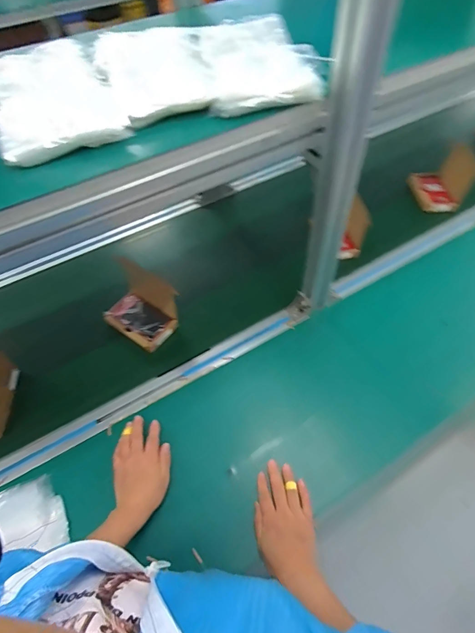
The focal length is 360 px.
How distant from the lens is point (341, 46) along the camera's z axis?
1.175ft

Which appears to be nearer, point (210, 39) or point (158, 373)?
point (210, 39)

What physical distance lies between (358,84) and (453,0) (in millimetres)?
513

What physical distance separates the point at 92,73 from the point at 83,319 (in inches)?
18.75

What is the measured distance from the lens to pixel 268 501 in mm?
536

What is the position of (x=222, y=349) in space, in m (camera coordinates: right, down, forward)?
(-0.029, 0.065, 0.713)

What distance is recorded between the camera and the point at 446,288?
763 millimetres

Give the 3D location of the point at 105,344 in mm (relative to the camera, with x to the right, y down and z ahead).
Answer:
(-265, 56, 739)

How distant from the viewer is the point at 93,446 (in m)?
0.646

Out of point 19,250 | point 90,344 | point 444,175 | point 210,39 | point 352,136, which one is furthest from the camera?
point 444,175

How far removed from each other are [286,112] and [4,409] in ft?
2.125

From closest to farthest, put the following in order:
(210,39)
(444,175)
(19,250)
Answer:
(19,250) → (210,39) → (444,175)

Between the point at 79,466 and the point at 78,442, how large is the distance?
4.2 cm

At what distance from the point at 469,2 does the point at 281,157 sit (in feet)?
1.627

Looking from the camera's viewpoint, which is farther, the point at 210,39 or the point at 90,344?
the point at 90,344

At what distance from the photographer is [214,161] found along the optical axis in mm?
407

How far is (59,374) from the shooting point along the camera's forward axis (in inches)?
28.45

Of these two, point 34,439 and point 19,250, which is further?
point 34,439

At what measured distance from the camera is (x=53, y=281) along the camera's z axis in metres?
0.841

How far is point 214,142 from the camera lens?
0.393m

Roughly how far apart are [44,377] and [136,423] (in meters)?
0.236

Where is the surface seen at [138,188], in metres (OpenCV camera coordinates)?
(-0.105, -0.137, 0.382)

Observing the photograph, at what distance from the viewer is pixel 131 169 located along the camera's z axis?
0.366 metres
